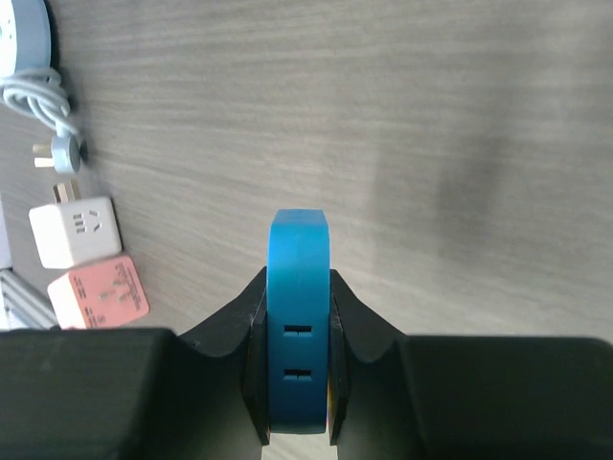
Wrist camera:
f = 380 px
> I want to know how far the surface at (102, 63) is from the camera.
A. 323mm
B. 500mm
A
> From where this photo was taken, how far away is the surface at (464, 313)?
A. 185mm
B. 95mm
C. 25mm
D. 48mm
A
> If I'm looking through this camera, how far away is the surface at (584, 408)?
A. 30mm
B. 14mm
A
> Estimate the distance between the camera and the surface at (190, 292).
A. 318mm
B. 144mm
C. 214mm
A
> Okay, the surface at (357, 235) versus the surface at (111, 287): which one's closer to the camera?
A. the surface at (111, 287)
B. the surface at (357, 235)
B
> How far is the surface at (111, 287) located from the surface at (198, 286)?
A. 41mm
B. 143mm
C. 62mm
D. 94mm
D
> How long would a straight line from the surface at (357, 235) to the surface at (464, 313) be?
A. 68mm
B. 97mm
A
